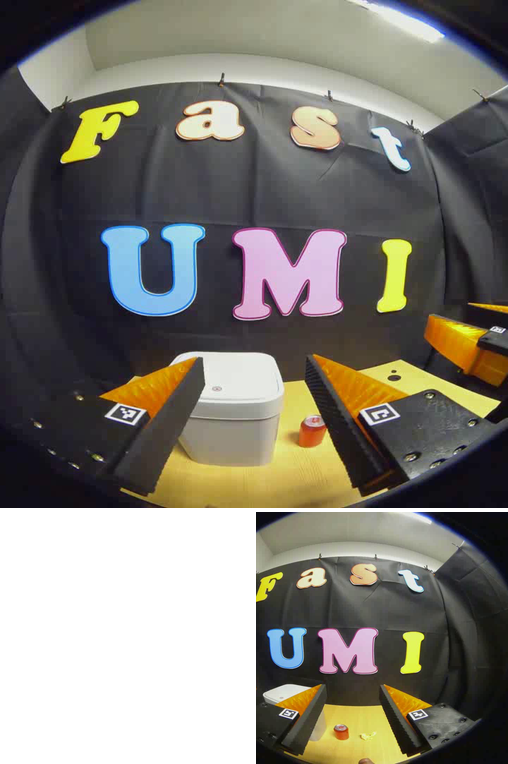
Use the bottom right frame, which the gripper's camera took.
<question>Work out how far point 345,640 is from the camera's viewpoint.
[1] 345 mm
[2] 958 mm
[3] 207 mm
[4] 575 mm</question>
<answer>4</answer>
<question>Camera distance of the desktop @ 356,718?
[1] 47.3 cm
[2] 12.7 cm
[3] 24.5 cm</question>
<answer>1</answer>
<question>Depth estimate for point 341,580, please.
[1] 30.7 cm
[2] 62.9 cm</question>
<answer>2</answer>
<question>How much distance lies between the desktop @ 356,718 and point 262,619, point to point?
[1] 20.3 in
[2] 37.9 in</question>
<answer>2</answer>
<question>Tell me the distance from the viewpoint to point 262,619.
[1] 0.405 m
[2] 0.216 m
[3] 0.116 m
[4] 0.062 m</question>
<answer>1</answer>
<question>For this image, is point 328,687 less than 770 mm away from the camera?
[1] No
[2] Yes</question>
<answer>2</answer>
